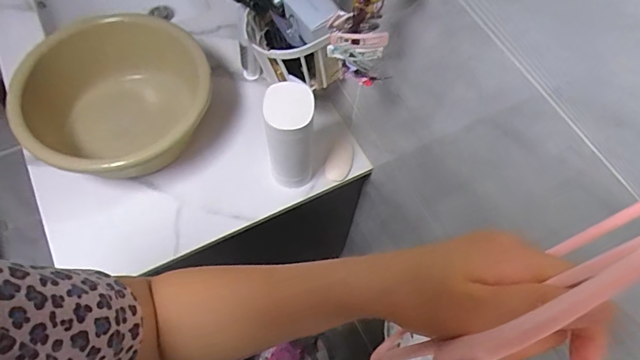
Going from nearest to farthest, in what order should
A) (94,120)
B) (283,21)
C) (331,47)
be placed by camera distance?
(331,47) → (283,21) → (94,120)

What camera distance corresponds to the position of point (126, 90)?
72.0 centimetres

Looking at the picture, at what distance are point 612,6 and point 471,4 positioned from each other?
0.13m

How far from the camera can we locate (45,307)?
0.26 m

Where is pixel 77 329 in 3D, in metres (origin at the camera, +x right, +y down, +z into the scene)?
(-0.150, 0.092, 0.276)

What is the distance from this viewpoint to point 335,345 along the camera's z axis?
3.549 feet

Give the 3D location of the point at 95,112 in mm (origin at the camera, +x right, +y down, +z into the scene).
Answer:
(-358, -108, 711)

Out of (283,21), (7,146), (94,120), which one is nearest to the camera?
(283,21)

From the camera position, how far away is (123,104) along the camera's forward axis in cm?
72.7

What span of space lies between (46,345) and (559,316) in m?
0.27

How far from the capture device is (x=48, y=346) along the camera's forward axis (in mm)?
258

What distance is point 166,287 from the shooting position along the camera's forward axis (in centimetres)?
35.7

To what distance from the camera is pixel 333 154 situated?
73.2 cm

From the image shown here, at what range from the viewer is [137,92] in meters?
0.73

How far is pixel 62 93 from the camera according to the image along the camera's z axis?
676mm

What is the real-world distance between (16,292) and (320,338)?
0.91m

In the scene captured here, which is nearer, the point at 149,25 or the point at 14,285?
the point at 14,285

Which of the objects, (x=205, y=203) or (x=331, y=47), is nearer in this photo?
(x=331, y=47)

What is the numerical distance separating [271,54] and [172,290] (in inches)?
13.51

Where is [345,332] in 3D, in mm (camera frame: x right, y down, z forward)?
(61, 371, 1080)

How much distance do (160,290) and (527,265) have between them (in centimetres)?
27.5

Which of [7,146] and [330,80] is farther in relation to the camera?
[7,146]

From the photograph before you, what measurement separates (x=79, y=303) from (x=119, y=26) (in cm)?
50.3
